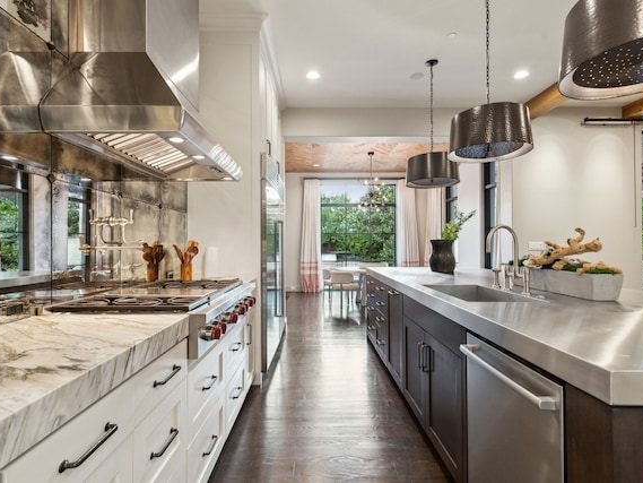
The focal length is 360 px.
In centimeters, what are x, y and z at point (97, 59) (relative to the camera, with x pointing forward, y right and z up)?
(148, -94, 76)

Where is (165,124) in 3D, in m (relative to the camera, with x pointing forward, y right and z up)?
(1.39, -0.61, 0.46)

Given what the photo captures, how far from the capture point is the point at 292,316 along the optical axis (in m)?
5.94

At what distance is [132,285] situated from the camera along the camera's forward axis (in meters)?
2.29

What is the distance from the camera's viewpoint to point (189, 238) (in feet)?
9.66

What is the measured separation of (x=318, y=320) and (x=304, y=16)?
404 cm

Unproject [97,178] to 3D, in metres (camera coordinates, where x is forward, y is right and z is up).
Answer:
(1.96, -1.24, 0.35)

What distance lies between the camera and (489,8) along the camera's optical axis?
2.99 metres

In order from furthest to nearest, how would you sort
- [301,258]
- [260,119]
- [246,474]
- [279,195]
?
1. [301,258]
2. [279,195]
3. [260,119]
4. [246,474]

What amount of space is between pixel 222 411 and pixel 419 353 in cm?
117

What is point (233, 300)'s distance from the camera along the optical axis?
2.09 metres

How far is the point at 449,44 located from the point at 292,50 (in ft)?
5.04

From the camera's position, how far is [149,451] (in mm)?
1116

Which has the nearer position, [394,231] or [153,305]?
[153,305]

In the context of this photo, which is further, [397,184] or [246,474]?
[397,184]

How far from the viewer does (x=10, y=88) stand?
4.33ft

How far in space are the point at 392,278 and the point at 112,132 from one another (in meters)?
2.20

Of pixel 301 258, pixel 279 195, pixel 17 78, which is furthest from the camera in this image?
pixel 301 258

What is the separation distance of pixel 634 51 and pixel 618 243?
15.9ft

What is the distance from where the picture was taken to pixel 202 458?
1612mm

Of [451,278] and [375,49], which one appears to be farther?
[375,49]

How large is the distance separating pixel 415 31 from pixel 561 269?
8.23ft

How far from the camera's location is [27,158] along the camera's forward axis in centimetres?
140
